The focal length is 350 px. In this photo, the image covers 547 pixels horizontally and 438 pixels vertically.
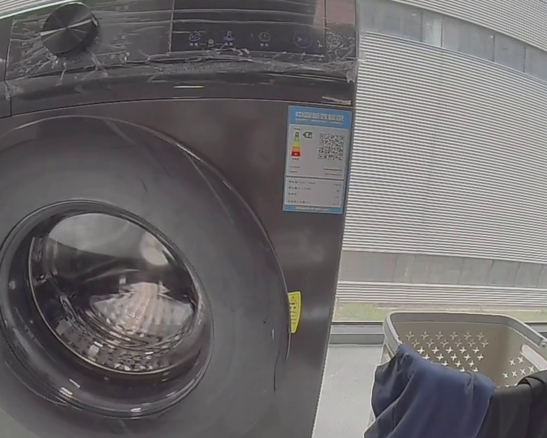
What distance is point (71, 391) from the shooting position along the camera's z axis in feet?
1.340

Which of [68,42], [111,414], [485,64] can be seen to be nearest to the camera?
[68,42]

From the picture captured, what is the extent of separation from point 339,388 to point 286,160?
2.774 feet

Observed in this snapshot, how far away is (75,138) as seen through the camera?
0.319 meters

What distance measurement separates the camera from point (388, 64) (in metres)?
1.155

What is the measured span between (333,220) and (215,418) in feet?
0.943

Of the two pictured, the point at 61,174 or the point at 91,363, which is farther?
the point at 91,363

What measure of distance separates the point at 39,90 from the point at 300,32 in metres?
0.275

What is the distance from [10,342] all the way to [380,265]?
1.186m

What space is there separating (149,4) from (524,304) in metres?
1.772

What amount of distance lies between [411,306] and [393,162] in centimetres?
57.1

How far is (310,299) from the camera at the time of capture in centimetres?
40.1

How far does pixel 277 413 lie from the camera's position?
1.419ft

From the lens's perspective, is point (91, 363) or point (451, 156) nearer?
point (91, 363)

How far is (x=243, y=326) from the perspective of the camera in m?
0.365

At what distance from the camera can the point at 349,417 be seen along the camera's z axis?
2.720 ft

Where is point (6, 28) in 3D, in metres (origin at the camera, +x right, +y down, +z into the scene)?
(-0.287, -0.234, 0.313)

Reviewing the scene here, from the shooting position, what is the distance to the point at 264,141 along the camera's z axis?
14.21 inches

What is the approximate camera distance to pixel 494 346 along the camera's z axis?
0.742 meters

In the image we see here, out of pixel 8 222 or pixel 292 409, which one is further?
pixel 292 409

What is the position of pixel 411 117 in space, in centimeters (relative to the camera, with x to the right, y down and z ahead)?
(47.7, -36.6, 118.9)

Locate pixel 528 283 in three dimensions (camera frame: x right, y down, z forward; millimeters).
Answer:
(1166, 228, 1367)

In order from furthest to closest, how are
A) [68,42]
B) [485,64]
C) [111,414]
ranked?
[485,64] → [111,414] → [68,42]
